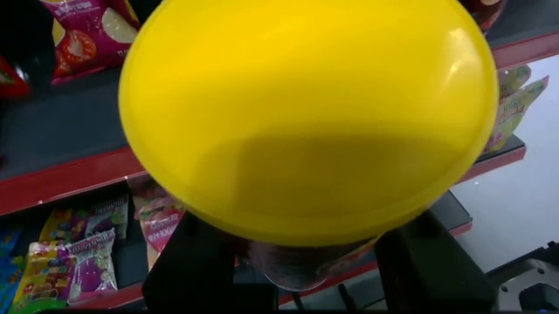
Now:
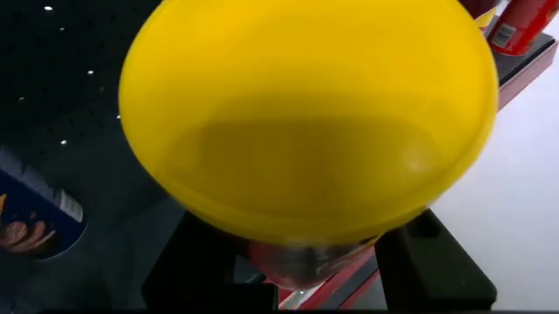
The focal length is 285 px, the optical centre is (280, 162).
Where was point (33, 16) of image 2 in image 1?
out of view
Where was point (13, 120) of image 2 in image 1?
out of view
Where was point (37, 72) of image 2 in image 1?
out of view
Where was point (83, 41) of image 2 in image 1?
out of view
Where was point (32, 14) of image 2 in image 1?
out of view
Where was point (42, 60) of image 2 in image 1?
out of view
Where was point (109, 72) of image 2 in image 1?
out of view
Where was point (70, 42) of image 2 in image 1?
out of view
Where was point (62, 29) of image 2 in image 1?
out of view
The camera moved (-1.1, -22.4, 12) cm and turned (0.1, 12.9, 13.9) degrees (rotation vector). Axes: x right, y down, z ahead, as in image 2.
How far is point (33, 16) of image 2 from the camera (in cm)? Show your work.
Same point in image 1: out of view, so can't triangulate
Depth by eye ≈ 28.4 cm
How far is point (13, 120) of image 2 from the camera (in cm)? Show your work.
Same point in image 1: out of view, so can't triangulate
Depth by eye ≈ 32.6 cm
